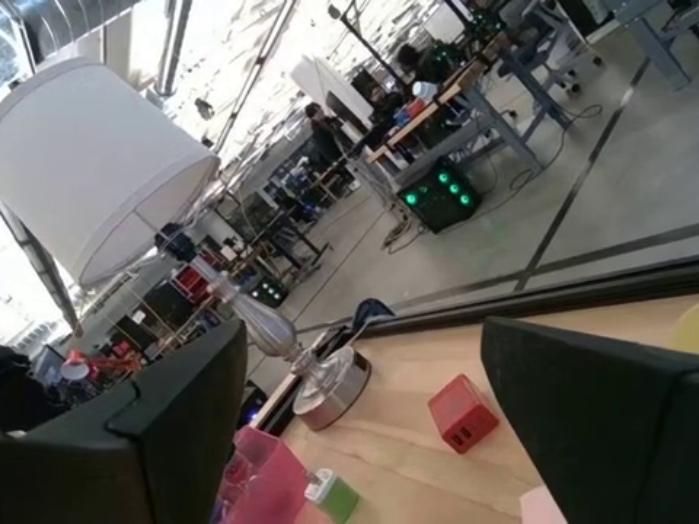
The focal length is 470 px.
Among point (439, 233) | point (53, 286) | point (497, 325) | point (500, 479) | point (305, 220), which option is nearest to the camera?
point (497, 325)

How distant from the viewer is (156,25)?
137.97 inches

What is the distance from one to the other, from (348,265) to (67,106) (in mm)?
4508

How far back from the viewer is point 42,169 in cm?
52.7

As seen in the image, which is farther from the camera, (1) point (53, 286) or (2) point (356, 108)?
(1) point (53, 286)

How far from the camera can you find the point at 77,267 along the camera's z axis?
1.790ft

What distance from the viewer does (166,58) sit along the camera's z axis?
366.5 centimetres

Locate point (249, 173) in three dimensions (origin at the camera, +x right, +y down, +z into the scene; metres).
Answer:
(-1.045, -0.919, 4.889)

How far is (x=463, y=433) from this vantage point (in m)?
0.402

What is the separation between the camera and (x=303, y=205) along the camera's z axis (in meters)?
5.064

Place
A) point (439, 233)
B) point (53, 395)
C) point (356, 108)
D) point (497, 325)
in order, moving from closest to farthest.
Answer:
point (497, 325), point (53, 395), point (356, 108), point (439, 233)

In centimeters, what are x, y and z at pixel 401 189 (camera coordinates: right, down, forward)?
(38.6, -54.6, 360.2)

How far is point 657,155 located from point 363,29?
8.554ft

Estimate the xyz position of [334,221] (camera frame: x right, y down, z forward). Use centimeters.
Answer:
(-17.8, -44.9, 530.2)

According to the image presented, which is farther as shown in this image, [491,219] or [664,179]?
[491,219]

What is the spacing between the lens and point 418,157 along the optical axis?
136.25 inches

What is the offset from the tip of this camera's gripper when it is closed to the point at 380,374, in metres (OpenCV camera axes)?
(0.036, 0.135, 0.535)

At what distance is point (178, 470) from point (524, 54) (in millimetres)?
3718

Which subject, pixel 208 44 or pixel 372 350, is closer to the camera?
pixel 372 350

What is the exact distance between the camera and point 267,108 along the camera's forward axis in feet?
15.629

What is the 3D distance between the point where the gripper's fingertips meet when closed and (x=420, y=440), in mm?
394

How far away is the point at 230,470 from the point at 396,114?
9.772ft

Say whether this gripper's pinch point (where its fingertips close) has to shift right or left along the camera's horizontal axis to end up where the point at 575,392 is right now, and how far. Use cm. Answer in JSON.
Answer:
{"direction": "right", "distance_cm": 3.1}

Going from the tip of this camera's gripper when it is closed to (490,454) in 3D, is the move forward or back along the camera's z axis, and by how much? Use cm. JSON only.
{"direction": "forward", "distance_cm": 27.1}

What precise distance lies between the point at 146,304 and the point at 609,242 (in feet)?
12.853

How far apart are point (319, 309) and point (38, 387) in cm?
422.5

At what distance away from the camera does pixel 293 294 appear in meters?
5.245
